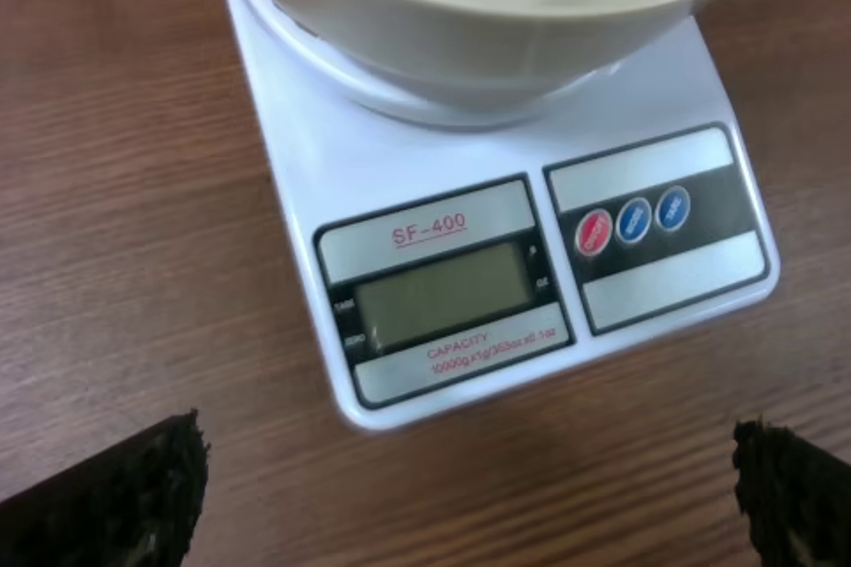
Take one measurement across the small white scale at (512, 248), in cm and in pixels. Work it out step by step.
True size ≈ 15.0 cm
Edges: (279, 198), (714, 68)
Apparent size = √((714 − 279)² + (198 − 68)²) = 454 px
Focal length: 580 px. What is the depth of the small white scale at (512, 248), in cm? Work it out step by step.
Distance = focal length × true size ÷ apparent size = 580 × 15.0 ÷ 454 = 19.2 cm
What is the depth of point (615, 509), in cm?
18.5
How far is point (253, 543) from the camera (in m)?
0.167
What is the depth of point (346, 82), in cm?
16.3
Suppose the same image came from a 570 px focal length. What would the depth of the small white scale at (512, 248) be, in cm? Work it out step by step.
Distance = focal length × true size ÷ apparent size = 570 × 15.0 ÷ 454 = 18.8 cm
